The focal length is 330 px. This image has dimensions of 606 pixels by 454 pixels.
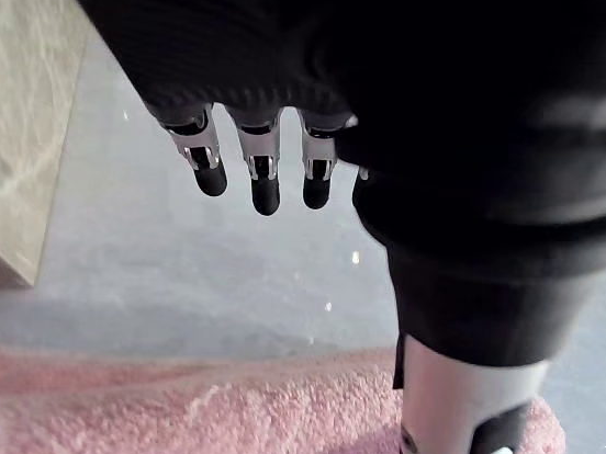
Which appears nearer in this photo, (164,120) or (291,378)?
(164,120)

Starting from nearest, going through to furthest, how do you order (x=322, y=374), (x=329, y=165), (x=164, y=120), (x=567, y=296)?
(x=567, y=296), (x=164, y=120), (x=329, y=165), (x=322, y=374)

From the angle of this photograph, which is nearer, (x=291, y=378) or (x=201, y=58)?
(x=201, y=58)

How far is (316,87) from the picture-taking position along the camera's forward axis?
72 millimetres

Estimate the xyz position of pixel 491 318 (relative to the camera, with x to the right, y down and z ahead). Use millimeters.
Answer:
(32, 16, 54)

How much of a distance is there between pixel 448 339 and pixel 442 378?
0.43 inches

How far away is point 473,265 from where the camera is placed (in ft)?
0.166

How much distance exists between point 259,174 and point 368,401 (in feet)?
0.452

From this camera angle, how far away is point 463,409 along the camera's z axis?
66 mm

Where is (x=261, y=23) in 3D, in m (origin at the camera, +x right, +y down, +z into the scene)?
(-0.007, -0.034, 0.058)

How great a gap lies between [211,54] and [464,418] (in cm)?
9.1

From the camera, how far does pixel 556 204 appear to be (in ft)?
0.155

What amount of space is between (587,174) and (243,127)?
119mm

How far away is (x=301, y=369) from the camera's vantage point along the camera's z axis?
0.616 ft

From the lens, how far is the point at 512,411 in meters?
0.064

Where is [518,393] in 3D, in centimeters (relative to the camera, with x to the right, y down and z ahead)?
(4.2, 3.2, 6.1)

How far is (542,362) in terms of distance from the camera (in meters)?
0.059

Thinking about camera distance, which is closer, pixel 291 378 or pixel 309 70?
pixel 309 70

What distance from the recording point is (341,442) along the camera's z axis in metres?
0.163

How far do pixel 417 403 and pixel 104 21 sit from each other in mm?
101

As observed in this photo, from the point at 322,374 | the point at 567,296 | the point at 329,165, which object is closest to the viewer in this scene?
the point at 567,296

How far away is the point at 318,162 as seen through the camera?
0.502ft

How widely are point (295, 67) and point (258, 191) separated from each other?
116mm
